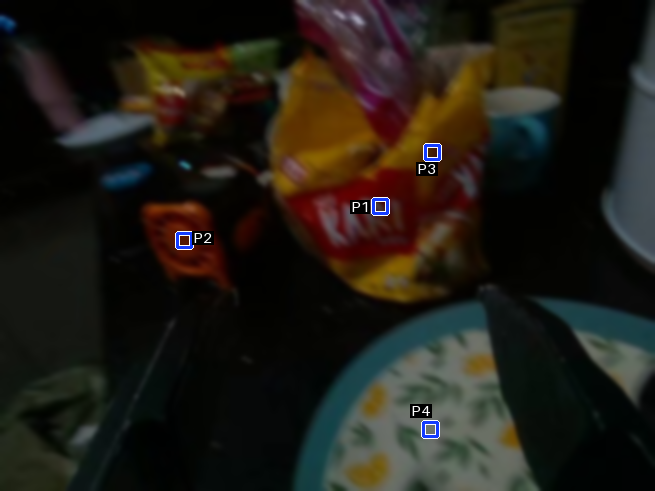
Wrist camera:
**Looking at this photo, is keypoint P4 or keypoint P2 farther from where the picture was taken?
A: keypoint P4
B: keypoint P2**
B

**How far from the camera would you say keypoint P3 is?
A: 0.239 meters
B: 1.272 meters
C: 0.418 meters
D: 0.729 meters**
A

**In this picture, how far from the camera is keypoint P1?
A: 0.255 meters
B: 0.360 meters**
A

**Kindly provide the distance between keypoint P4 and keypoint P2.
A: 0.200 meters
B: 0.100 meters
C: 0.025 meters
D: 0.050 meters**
A

